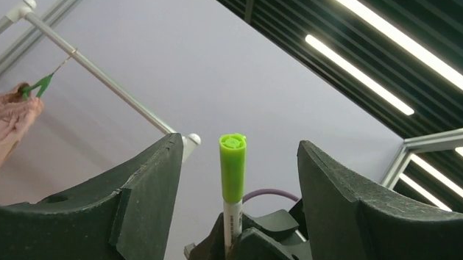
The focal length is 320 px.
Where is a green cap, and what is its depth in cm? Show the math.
Pixel: (233, 140)
Edge pixels: (221, 168), (244, 168)
Size in pixels = 244 − 221 = 23 px
Physical size ≈ 1.0 cm
Depth = focal length × physical size ÷ size in pixels = 320 × 1.0 ÷ 23 = 13.9 cm
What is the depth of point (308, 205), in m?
0.120
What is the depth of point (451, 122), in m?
2.499
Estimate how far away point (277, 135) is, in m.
0.860
